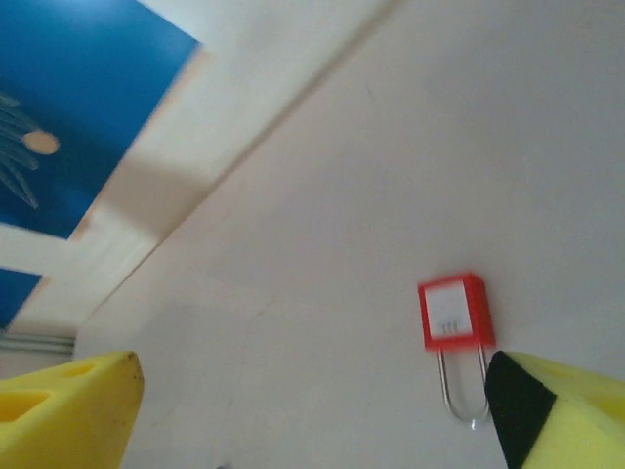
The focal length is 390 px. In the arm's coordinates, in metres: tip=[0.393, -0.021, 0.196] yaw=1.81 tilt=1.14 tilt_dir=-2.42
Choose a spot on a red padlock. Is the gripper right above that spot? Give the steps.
Red padlock: at (453, 311)
Spot straight below the gripper: (545, 404)
Error right in the image: about -0.034 m
Error up in the image: about 0.055 m
Image right, in the arm's axes = (cos(yaw), sin(yaw)) = (cos(1.81), sin(1.81)) = (-0.237, 0.972)
Image up, in the arm's axes = (-sin(yaw), cos(yaw)) = (-0.972, -0.237)
Move = error right * image right + error up * image up = -0.034 * (-0.237, 0.972) + 0.055 * (-0.972, -0.237) = (-0.045, -0.046) m
Target = tip + move = (0.393, -0.021) + (-0.045, -0.046) = (0.348, -0.067) m
Length of the move = sqrt((-0.045)^2 + (-0.046)^2) = 0.064 m
Lined up (within 0.02 m)? 0.064 >= 0.02, so no
